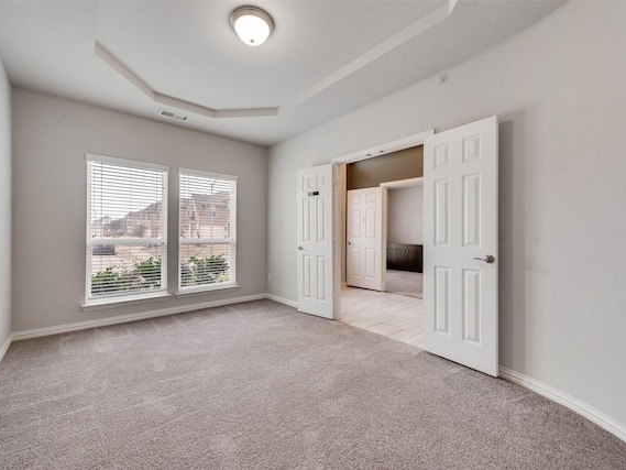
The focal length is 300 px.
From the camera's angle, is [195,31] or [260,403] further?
[195,31]

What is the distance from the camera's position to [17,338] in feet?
10.1

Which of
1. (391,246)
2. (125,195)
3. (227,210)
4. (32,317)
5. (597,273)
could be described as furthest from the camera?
(391,246)

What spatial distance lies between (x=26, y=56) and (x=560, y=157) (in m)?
4.46

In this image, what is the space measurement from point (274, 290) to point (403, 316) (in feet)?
7.10

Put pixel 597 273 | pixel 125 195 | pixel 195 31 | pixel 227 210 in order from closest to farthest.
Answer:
pixel 597 273, pixel 195 31, pixel 125 195, pixel 227 210

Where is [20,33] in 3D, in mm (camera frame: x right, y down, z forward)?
(-2328, -1600, 2270)

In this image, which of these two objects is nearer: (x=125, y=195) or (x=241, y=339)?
(x=241, y=339)

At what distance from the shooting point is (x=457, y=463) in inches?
59.9

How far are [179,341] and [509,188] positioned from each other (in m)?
3.47

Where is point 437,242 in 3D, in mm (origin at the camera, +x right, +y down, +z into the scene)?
(1172, 73, 2842)

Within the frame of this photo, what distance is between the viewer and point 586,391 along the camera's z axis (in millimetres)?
1982

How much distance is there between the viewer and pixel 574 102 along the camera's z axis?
6.80ft

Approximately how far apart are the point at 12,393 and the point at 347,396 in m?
2.42

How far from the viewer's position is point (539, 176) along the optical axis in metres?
2.27

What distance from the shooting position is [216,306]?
463 centimetres

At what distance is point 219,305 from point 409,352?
3.01 meters

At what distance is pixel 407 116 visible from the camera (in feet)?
10.6

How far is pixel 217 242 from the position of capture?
474 cm

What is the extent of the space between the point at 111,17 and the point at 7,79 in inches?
65.0

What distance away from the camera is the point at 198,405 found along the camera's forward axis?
198cm

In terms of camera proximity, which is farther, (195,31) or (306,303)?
(306,303)

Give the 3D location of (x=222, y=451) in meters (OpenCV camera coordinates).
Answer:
(-0.49, 1.16, 1.57)
